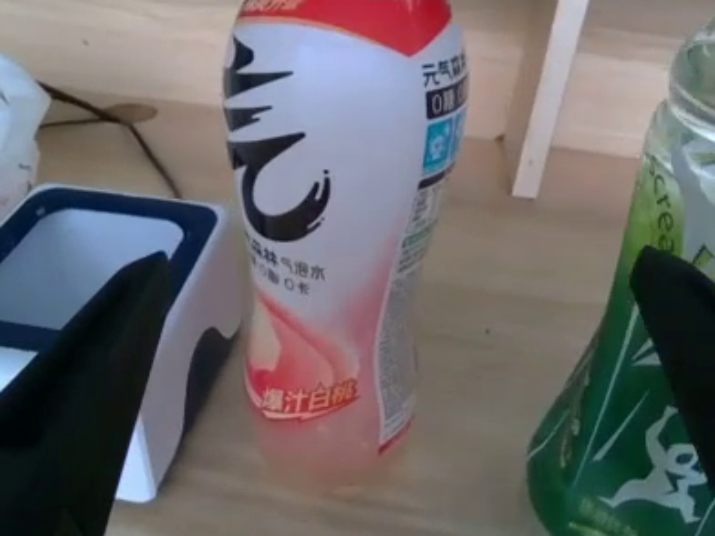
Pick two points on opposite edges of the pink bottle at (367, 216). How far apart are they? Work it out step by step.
Actual size: about 5.3 cm
Opposite edges: (243, 216), (436, 216)
Size in the image = 436 - 243 = 193 px
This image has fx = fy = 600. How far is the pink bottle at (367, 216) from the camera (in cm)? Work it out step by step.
Depth = focal length * actual size / size in the image = 600 * 5.3 / 193 = 16.5 cm
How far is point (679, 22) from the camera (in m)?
0.421
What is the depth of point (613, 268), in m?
0.365
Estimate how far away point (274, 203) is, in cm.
15.5
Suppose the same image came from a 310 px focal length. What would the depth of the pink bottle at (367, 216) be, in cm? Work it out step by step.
Depth = focal length * actual size / size in the image = 310 * 5.3 / 193 = 8.5 cm
